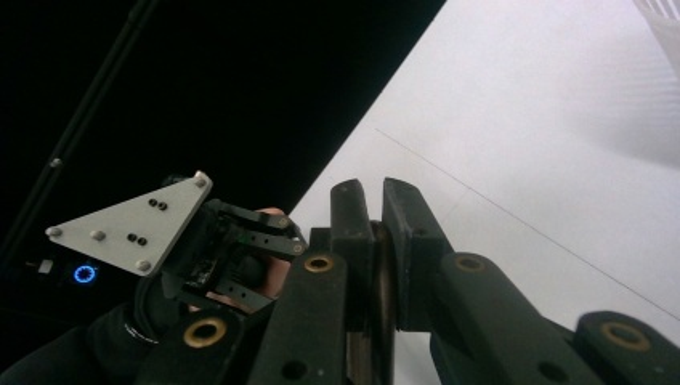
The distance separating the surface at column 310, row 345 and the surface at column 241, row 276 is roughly 0.20 meters.
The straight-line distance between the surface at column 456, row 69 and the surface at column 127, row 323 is 0.44 meters.
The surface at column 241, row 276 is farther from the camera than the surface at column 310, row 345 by 0.19 meters.
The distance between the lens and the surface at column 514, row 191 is 0.28 meters.
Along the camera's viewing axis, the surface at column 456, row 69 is 0.41 meters out.
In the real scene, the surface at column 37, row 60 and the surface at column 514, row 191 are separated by 1.07 meters, point to point.
